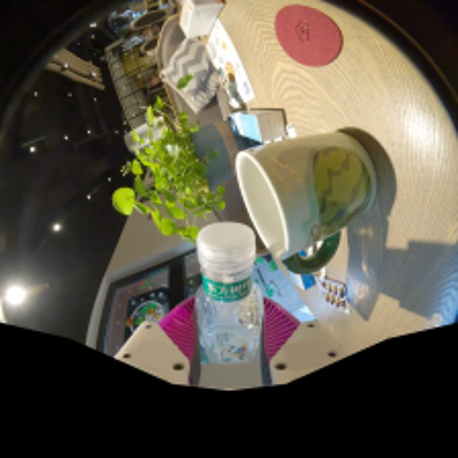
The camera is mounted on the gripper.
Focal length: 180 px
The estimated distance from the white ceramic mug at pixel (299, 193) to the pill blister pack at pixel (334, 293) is 23.4 centimeters.
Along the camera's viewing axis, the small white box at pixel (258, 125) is 19.2 centimeters out.
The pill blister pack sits 23.9 centimeters from the camera.
